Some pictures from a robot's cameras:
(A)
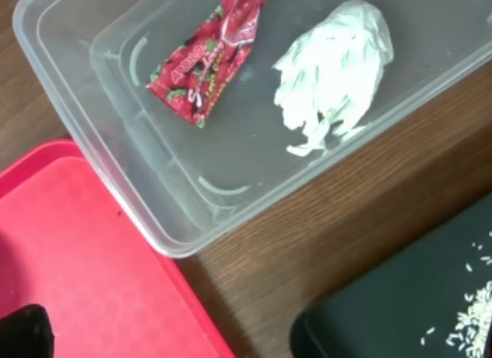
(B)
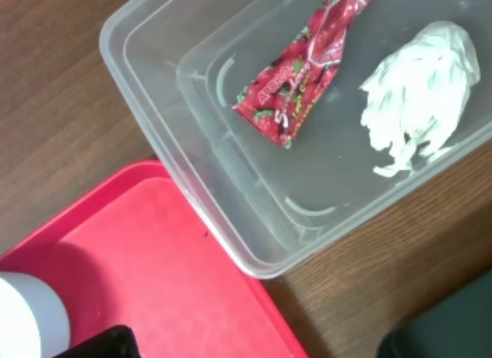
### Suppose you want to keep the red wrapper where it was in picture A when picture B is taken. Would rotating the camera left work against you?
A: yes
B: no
A

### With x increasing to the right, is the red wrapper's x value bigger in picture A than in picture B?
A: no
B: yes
A

